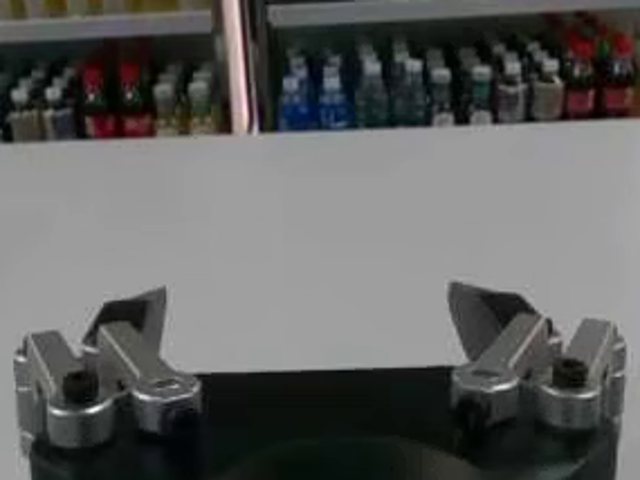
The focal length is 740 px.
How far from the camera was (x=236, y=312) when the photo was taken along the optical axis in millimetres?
408

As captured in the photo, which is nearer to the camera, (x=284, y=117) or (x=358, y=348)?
(x=358, y=348)

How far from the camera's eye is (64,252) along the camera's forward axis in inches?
18.24

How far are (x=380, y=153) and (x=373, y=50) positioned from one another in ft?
3.46

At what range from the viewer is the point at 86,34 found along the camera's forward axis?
4.420ft

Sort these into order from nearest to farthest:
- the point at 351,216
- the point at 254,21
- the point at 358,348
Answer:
1. the point at 358,348
2. the point at 351,216
3. the point at 254,21

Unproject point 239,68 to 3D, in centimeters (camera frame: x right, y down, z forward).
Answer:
(-14.3, -30.6, 129.1)

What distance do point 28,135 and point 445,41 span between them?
2.926ft

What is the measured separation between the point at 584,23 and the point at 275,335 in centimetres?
134.0

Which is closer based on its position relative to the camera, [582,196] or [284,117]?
[582,196]

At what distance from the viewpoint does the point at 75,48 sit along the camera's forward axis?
1.57 meters

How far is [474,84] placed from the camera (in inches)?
54.91

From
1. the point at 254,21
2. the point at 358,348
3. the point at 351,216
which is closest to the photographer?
the point at 358,348

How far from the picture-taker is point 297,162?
1.860 ft

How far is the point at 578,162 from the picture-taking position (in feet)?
1.80

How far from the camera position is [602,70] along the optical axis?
54.32 inches

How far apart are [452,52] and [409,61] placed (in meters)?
0.21

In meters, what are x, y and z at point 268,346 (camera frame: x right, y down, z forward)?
(-0.026, 0.054, 0.382)

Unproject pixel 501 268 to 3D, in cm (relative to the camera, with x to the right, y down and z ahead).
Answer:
(10.7, 1.6, 43.5)

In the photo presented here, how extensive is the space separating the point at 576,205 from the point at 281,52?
1.14 meters

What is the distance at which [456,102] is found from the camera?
146.4 centimetres

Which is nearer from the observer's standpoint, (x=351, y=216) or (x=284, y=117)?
(x=351, y=216)

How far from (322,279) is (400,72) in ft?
3.40
